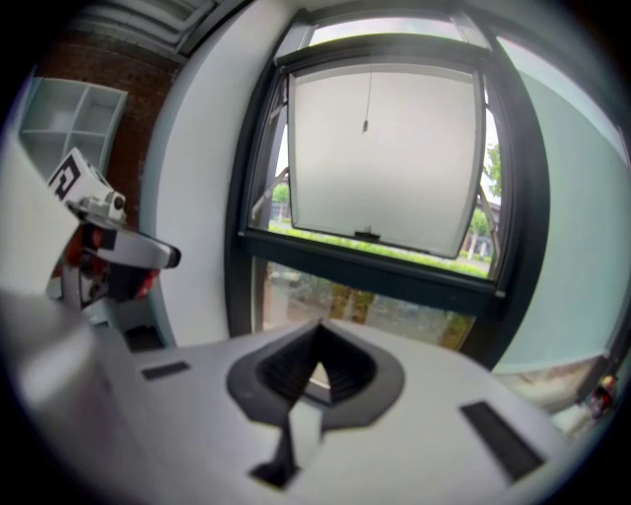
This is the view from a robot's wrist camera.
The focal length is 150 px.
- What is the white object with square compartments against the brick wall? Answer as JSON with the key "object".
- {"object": "shelving unit"}
- How far from the camera would you say the small end weight seen at 366,124 is?
- around 18.4 inches
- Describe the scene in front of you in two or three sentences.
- I'm facing a dark-framed window that is tilted open, with greenery visible outside around its edges. To the left are a white wall, a brick wall with white cubby shelves, and a device with a black-and-white square marker on it. My own gripper is at the bottom of the view, and a pale green panel stands on the right.
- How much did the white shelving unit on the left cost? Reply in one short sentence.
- I can't tell its price from the photo.
- Checking: how far is the spot at pixel 398,227 from my camera right now?
- around 22.9 inches
- Quick one: depth of the frosted pane seen at 380,158?
- around 20.0 inches
